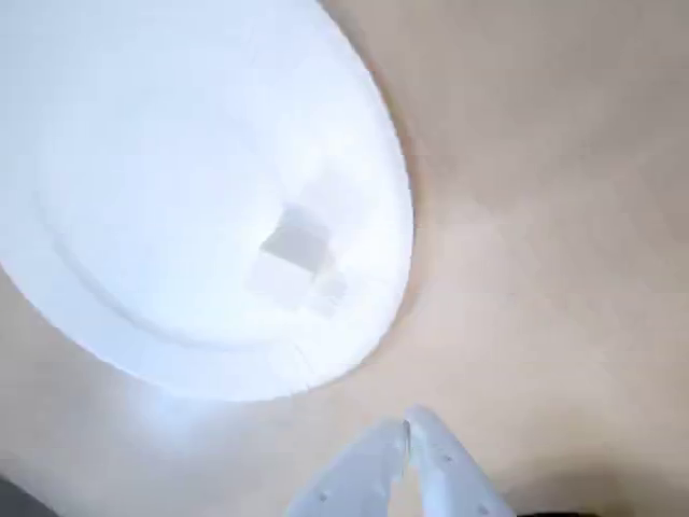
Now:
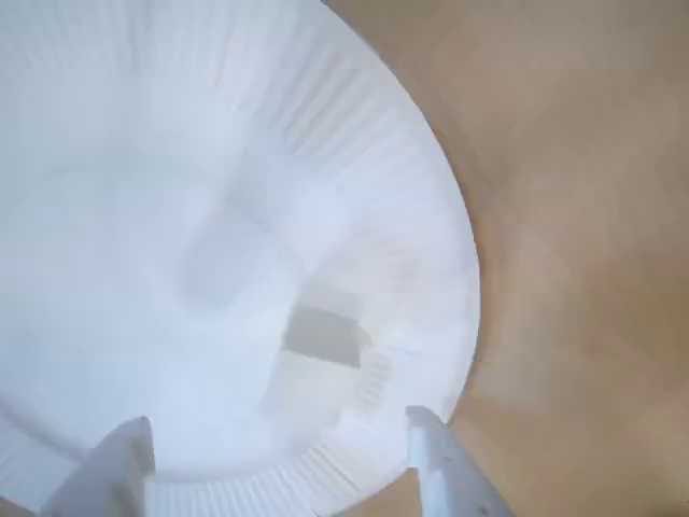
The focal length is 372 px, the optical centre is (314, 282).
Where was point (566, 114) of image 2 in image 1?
[495, 101]
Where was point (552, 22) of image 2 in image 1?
[486, 19]
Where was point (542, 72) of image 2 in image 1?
[474, 63]
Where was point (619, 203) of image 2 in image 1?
[543, 184]
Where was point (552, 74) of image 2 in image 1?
[484, 65]
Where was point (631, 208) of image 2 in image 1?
[555, 190]
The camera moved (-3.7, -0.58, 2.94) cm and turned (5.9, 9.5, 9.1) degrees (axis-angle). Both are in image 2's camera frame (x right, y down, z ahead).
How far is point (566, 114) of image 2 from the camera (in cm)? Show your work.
Same point in image 1: (495, 101)
Lens distortion: small
With the camera's turn undone = (495, 101) rotated by (-5.9, -9.5, -9.1) degrees = (394, 136)
Disparity in x = 394 − 566 = -172 px
Pixels from centre = 394 − 314 = 80 px
Depth = (focal length × move right − pixels from centre × move ahead) / disparity = (372 × (-3.7) − 80 × 2.94) / (-172) = (-1376.4 − 235.2) / (-172) = -1611.6 / (-172) = 9.4 cm
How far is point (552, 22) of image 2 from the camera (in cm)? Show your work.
Same point in image 1: (486, 19)
Lens distortion: small
With the camera's turn undone = (486, 19) rotated by (-5.9, -9.5, -9.1) degrees = (373, 67)
Disparity in x = 373 − 552 = -179 px
Pixels from centre = 373 − 314 = 59 px
Depth = (focal length × move right − pixels from centre × move ahead) / disparity = (372 × (-3.7) − 59 × 2.94) / (-179) = (-1376.4 − 173.46) / (-179) = -1549.86 / (-179) = 8.7 cm
